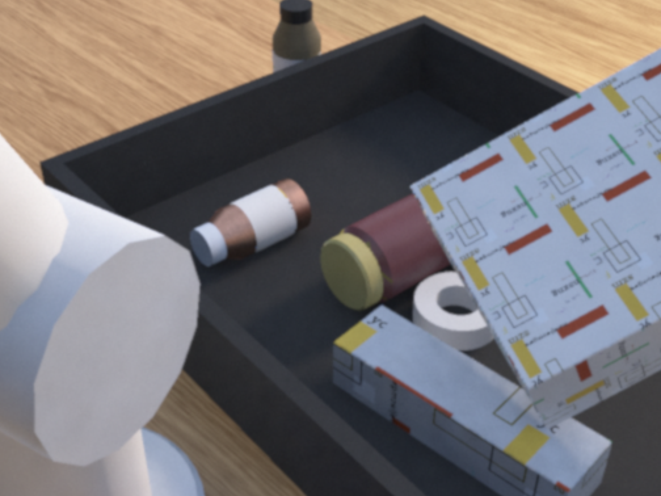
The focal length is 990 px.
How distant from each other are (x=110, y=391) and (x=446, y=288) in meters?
0.341

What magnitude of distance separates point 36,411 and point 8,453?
8.1 centimetres

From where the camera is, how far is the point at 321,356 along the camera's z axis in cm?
69.0

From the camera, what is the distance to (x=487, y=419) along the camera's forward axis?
595 millimetres

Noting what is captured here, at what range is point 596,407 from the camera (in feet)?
2.149

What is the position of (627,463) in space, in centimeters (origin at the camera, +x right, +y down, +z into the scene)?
(18.5, 13.5, 61.9)

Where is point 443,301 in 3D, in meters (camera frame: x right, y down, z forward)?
(0.083, 0.039, 0.727)

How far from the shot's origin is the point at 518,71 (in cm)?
86.1

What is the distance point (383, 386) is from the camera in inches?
24.81

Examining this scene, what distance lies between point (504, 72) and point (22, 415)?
597mm

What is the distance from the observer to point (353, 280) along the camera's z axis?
701 millimetres

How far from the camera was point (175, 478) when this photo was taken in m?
0.569

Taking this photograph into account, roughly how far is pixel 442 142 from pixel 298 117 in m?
0.134

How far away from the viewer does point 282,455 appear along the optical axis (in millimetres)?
606

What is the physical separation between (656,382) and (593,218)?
154 millimetres

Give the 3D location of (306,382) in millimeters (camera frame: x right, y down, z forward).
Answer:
(-16, 91, 671)

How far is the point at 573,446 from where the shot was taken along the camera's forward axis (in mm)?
579

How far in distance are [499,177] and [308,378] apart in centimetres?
18.6
